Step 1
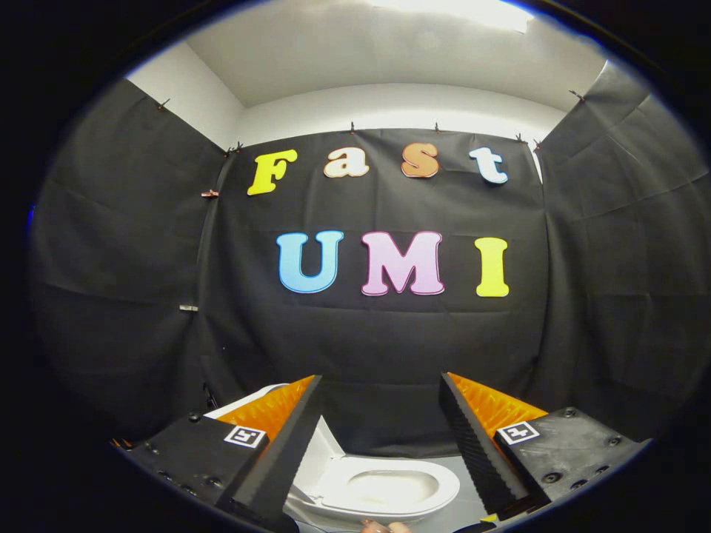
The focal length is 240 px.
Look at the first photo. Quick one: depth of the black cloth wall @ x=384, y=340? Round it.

97 centimeters

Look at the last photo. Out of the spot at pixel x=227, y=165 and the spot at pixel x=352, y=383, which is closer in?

the spot at pixel x=352, y=383

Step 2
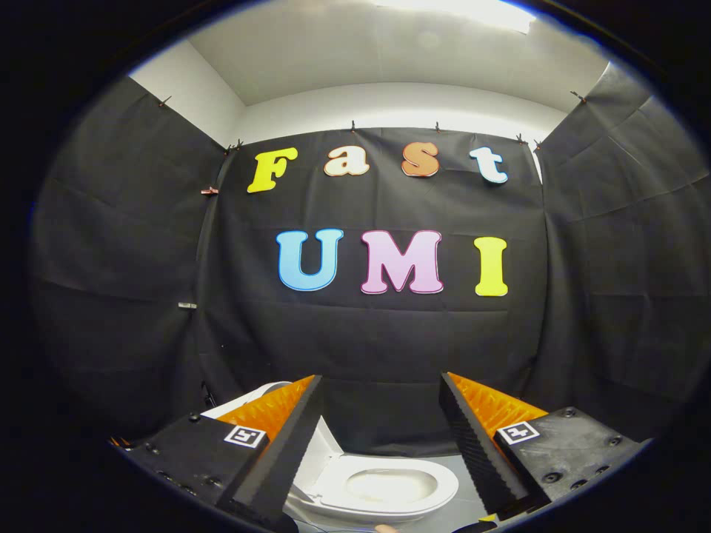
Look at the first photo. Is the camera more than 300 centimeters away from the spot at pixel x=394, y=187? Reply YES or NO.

NO

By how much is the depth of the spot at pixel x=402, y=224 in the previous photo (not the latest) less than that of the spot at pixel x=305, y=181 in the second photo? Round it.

21 centimeters

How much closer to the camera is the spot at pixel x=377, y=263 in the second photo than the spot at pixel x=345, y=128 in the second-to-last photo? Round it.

39 centimeters

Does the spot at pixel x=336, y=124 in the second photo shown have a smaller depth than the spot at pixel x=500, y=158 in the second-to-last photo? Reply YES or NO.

NO

